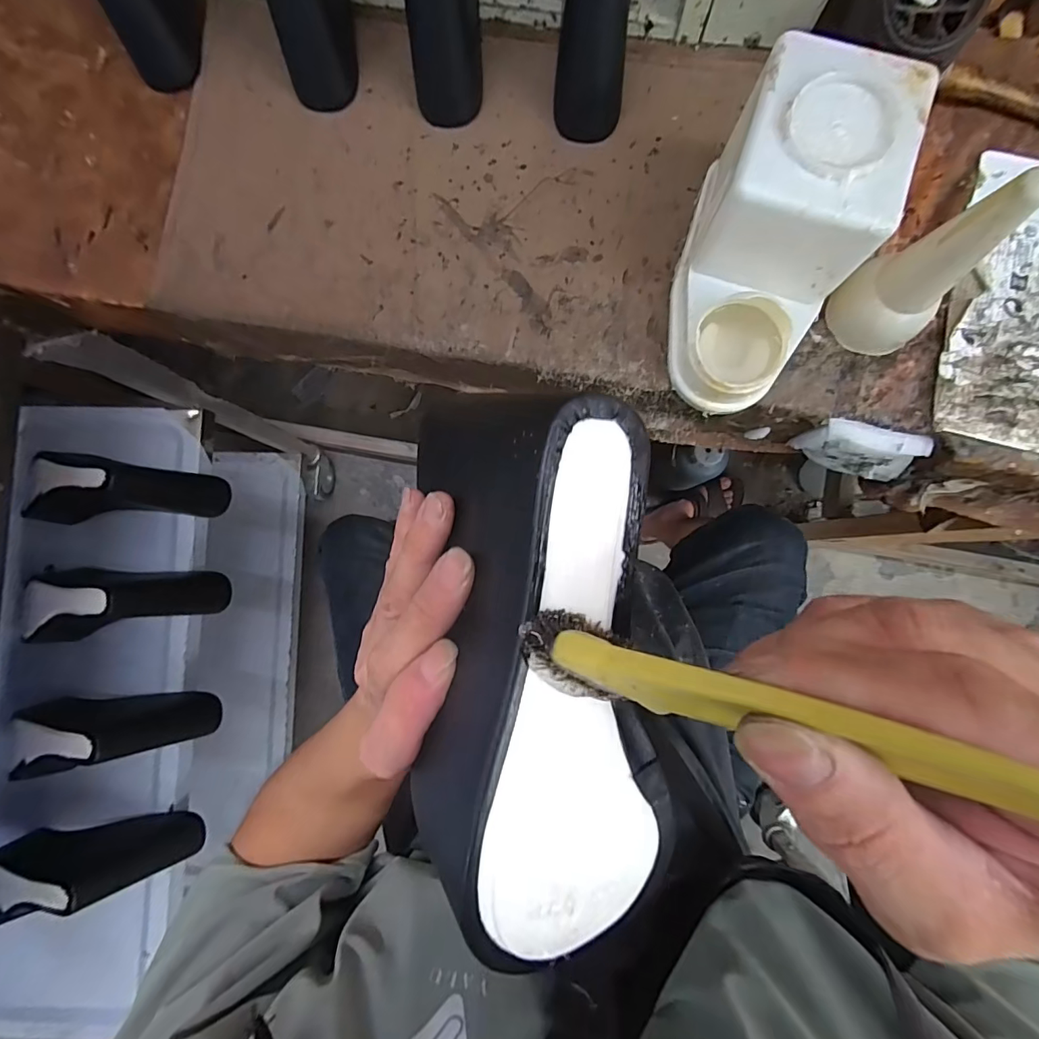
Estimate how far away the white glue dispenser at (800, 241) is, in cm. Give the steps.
Edges: (855, 44), (730, 413)
Actual size ≈ 27.3 cm
Size in pixels = √((855 − 730)² + (413 − 44)²) = 390 px
Focal length ≈ 480 px
Distance = focal length × actual size / size in pixels = 480 × 27.3 / 390 = 33.6 cm
